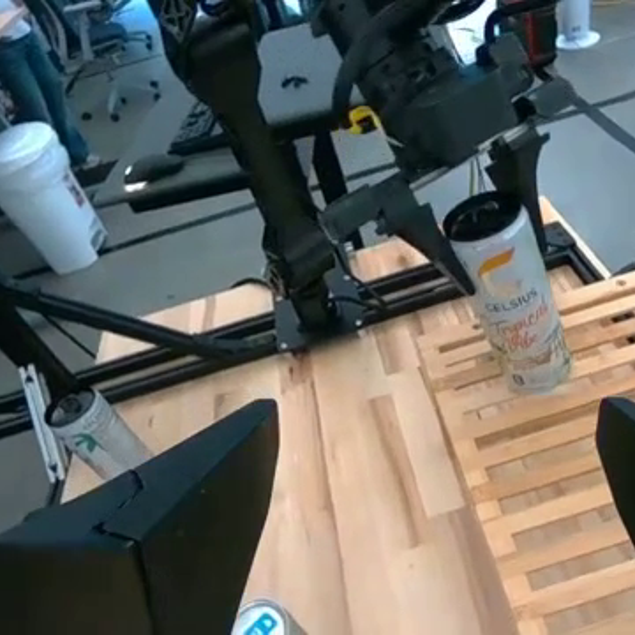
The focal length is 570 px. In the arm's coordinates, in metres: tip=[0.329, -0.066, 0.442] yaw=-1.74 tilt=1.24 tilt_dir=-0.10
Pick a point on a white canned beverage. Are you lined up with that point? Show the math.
White canned beverage: at (487, 226)
Going straight down, the gripper lands: below the image
Error right in the image ≈ 0.031 m
Error up in the image ≈ 0.254 m
Image right, in the arm's axes = (cos(yaw), sin(yaw)) = (cos(-1.74), sin(-1.74)) = (-0.168, -0.986)
Image up, in the arm's axes = (-sin(yaw), cos(yaw)) = (0.986, -0.168)
Move = error right * image right + error up * image up = 0.031 * (-0.168, -0.986) + 0.254 * (0.986, -0.168) = (0.245, -0.073) m
Goal = tip + move = (0.329, -0.066) + (0.245, -0.073) = (0.574, -0.139) m
Length of the move = sqrt(0.245^2 + (-0.073)^2) = 0.256 m
Lined up (within 0.02 m)? 0.256 >= 0.02, so no
